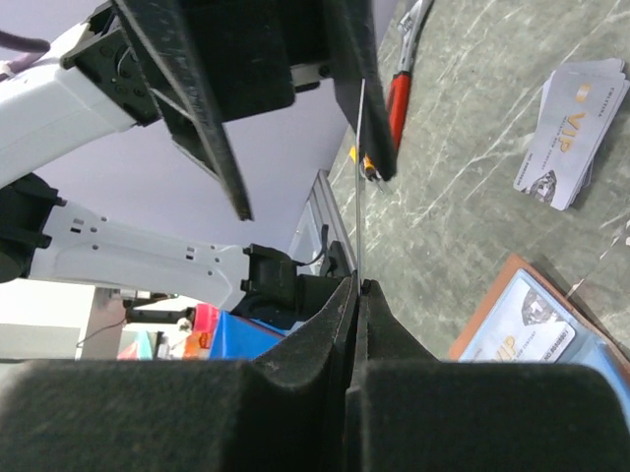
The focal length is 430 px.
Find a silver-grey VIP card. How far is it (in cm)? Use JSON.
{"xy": [586, 93], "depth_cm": 27.9}
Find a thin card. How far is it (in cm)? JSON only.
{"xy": [525, 333], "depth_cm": 28.2}
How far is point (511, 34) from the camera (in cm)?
37.4
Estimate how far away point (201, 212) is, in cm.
77.1
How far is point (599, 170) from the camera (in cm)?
27.2
